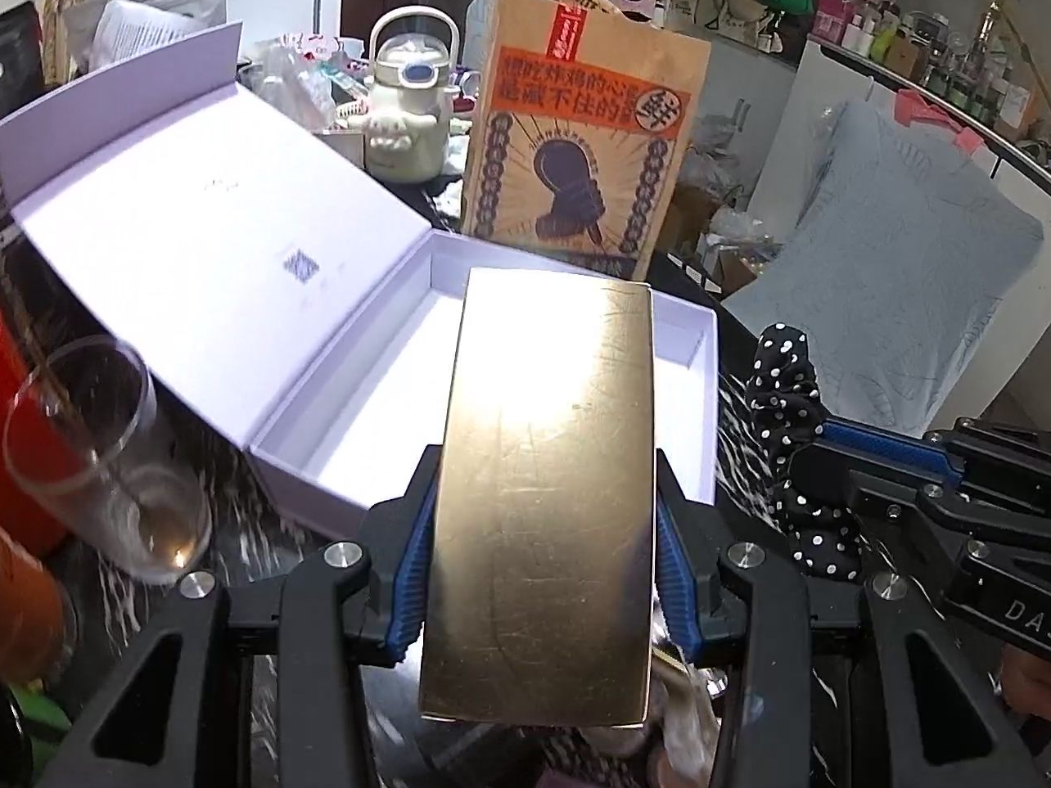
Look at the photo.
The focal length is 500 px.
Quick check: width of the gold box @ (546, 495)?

4.3 centimetres

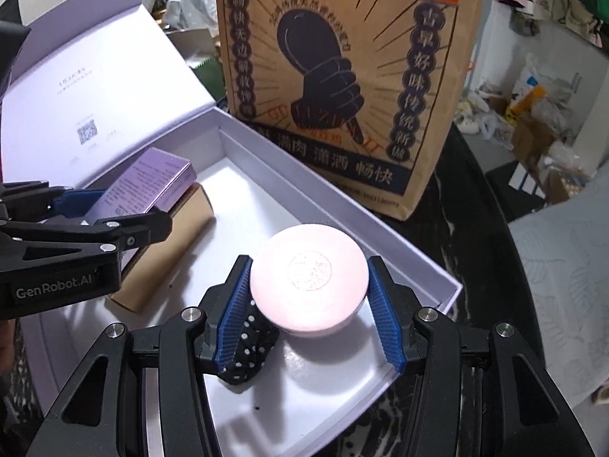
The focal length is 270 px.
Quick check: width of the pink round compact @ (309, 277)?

4.7 centimetres

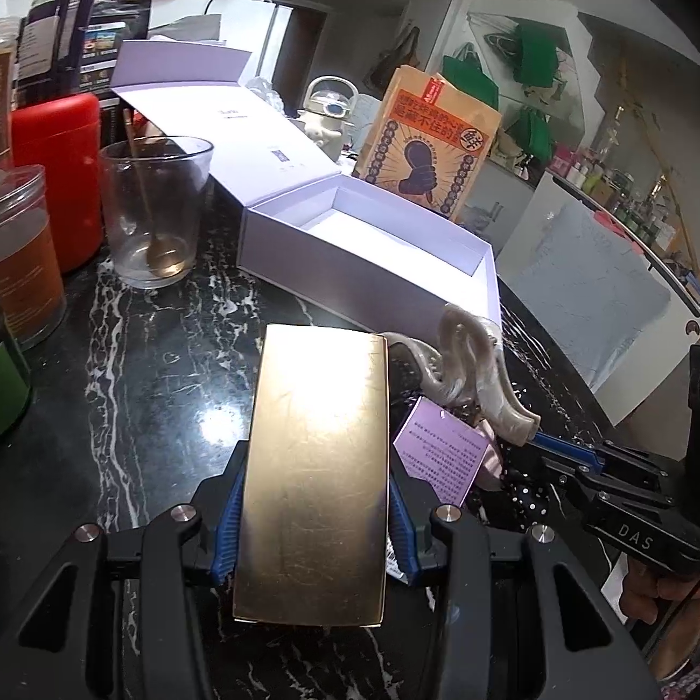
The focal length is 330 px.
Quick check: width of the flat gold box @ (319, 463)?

4.3 centimetres

